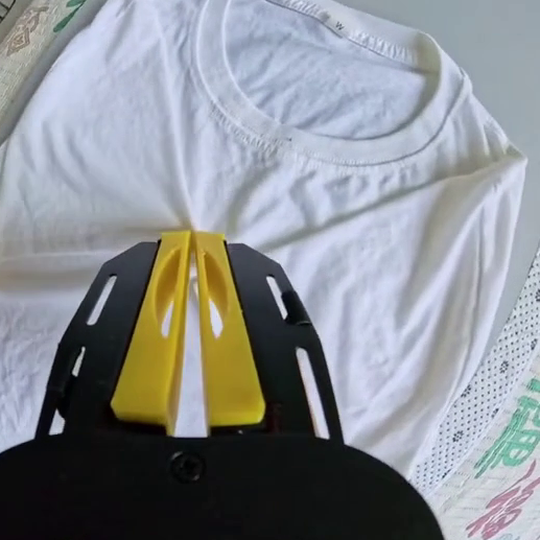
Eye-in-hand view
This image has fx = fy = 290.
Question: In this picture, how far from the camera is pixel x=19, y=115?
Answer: The depth is 17.4 centimetres.

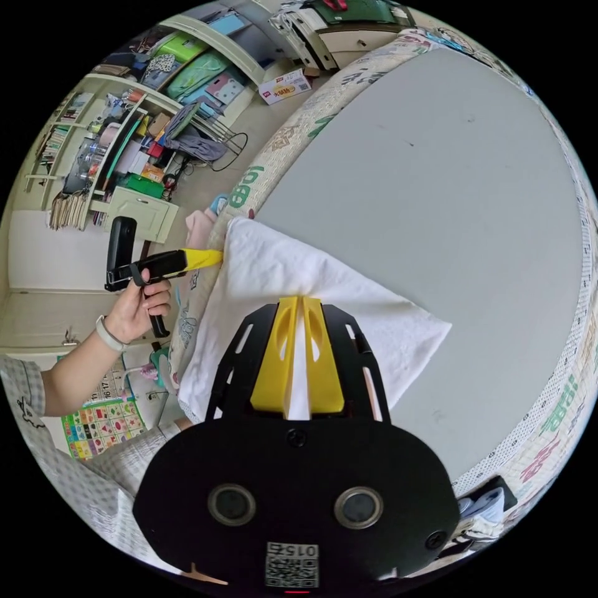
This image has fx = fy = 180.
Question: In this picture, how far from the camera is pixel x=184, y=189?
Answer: The depth is 129.1 centimetres.

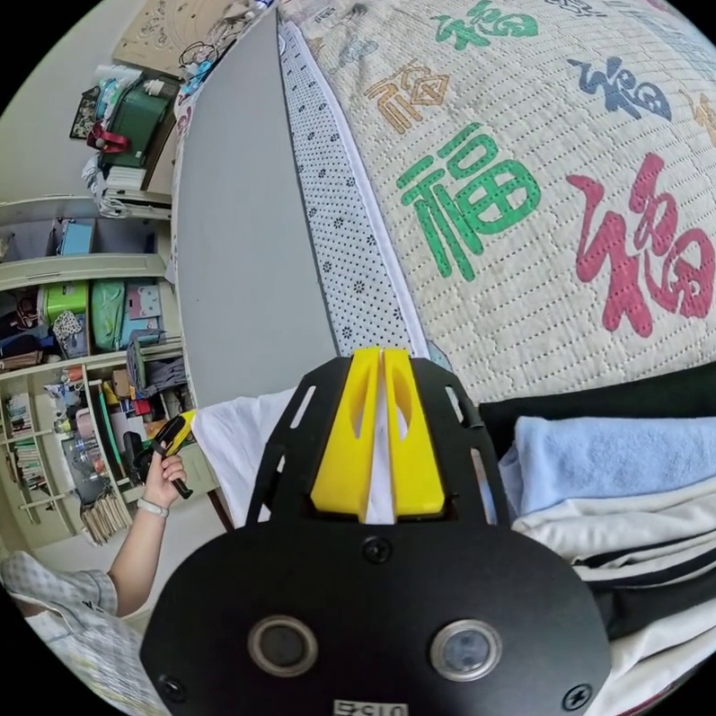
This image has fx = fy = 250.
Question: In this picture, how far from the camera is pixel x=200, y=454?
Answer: The depth is 175.5 centimetres.

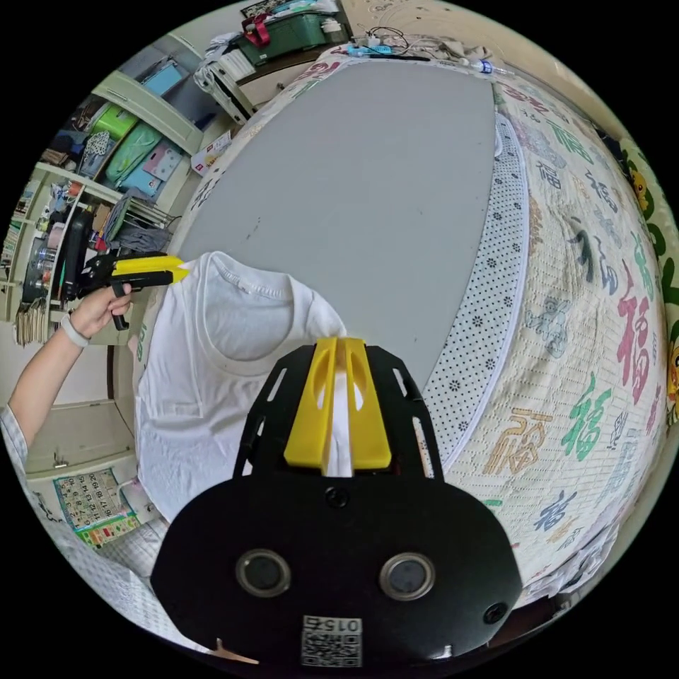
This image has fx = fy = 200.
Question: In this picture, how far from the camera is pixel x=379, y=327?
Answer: The depth is 18.1 centimetres.

